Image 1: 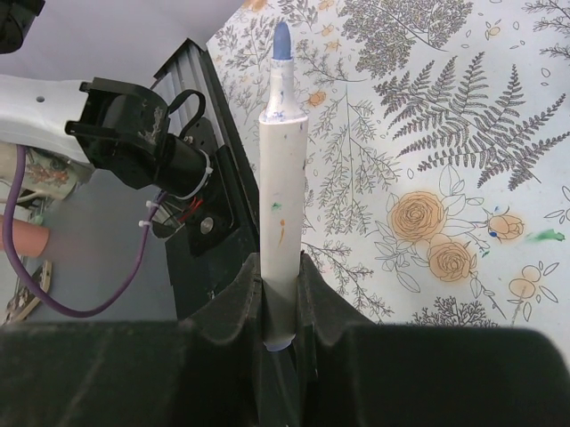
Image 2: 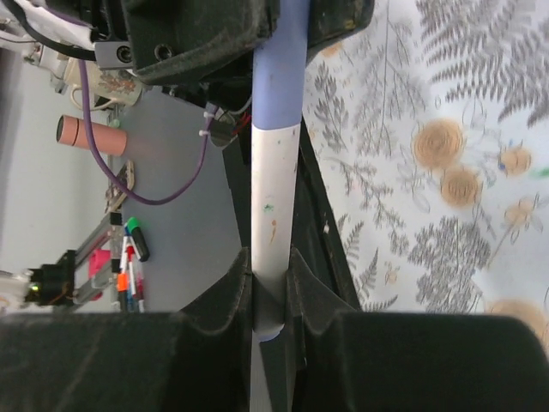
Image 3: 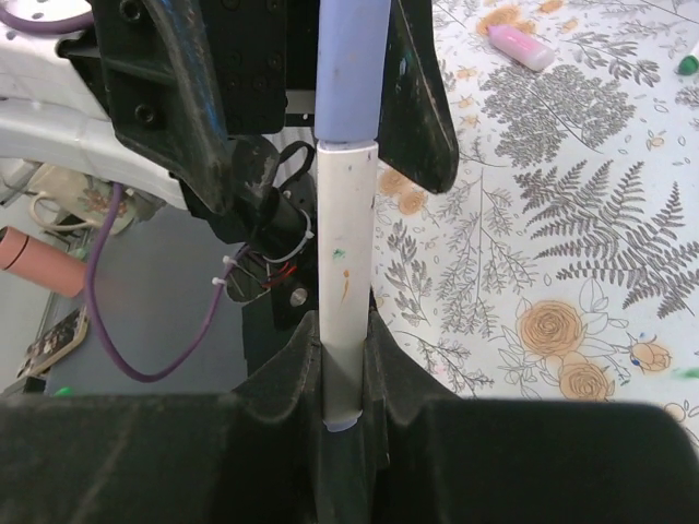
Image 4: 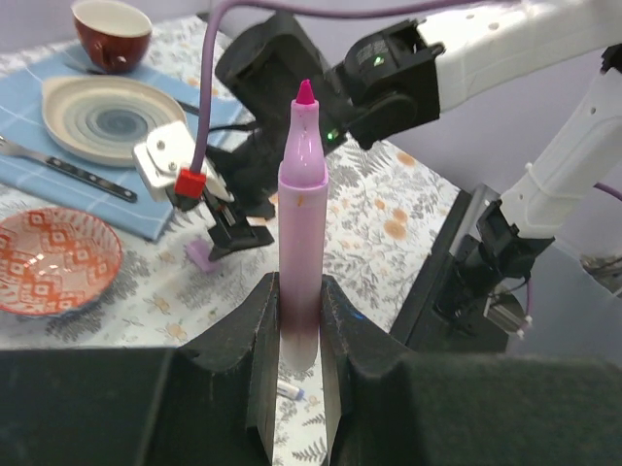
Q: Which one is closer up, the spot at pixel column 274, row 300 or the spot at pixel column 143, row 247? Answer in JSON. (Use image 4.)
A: {"estimate": "spot at pixel column 274, row 300"}
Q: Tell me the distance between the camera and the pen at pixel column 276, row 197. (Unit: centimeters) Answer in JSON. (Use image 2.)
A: {"estimate_cm": 10.2}
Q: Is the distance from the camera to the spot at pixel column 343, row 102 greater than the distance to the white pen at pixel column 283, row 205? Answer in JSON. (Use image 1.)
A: {"estimate": true}
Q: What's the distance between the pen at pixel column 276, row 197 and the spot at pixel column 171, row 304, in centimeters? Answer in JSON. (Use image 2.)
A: {"estimate_cm": 50.2}
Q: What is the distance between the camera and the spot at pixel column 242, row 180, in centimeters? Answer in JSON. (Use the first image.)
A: {"estimate_cm": 39.5}
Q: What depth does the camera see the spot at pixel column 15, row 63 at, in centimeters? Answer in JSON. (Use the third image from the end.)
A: {"estimate_cm": 141.1}
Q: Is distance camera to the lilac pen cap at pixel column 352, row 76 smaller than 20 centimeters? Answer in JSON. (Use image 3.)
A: {"estimate": true}
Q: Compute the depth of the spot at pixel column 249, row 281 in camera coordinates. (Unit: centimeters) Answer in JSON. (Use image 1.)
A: {"estimate_cm": 10.8}
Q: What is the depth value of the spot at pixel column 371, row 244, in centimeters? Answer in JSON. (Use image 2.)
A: {"estimate_cm": 30.5}
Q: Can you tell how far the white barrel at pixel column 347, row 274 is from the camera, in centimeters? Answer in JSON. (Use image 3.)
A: {"estimate_cm": 10.5}
